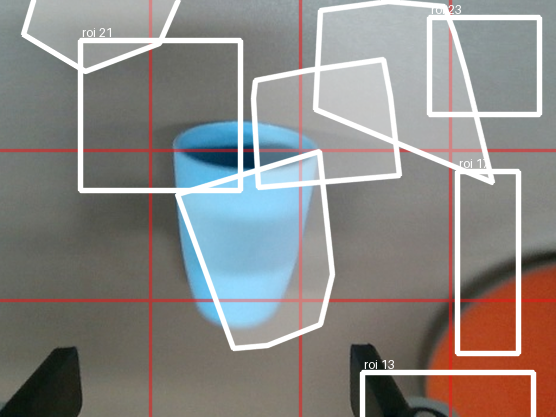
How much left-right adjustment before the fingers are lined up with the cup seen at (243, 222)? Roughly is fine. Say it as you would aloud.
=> one centimetre to the right
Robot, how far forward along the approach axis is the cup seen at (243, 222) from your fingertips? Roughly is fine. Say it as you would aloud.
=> seven centimetres
